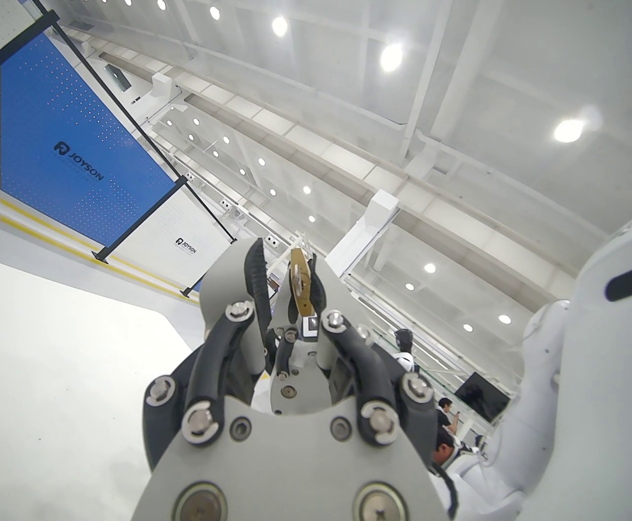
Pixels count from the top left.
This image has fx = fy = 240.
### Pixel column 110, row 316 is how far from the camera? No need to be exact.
Depth: 0.5 m.

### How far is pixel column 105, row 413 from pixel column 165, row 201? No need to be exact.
Around 2.6 m.

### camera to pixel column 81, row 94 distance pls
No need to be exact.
That's 1.4 m.

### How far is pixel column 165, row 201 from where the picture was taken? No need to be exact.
The depth is 2.4 m.

